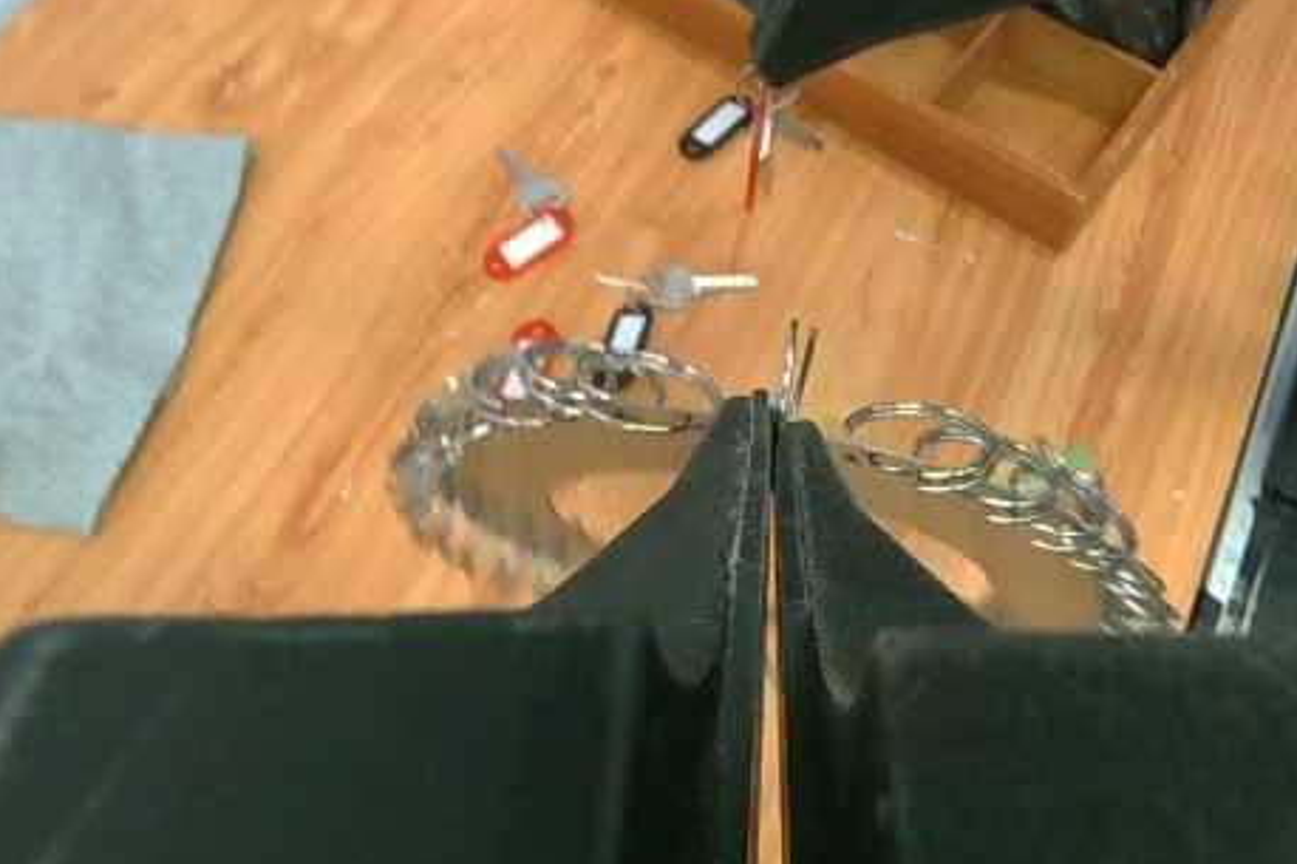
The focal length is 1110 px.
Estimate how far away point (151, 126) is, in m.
0.593
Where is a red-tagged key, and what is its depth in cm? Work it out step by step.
Location: (547, 230)
Edges: (489, 270), (571, 215)
Size in pixels = sqrt((571 - 489)^2 + (270 - 215)^2) = 99 px
Physical size ≈ 4.9 cm
Depth = focal length * physical size / size in pixels = 1110 * 4.9 / 99 = 54.9 cm
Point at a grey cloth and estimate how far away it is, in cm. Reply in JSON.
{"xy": [32, 270], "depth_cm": 52.5}
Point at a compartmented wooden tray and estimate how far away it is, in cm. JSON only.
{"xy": [1020, 114], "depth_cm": 58.4}
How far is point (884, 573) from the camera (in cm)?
8.9
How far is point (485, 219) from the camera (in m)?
0.560
